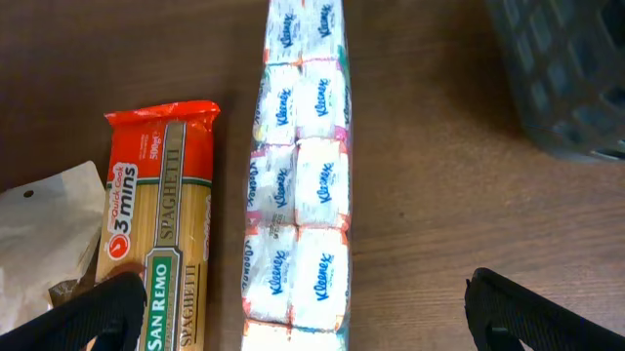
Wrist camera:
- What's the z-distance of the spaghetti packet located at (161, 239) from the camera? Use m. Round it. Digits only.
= 0.23
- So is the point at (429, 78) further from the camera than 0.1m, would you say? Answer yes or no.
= yes
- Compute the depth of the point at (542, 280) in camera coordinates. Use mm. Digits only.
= 215
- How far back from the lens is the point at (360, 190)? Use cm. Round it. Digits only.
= 25
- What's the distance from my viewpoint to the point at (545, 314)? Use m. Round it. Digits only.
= 0.07
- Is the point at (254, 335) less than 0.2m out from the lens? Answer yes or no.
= yes
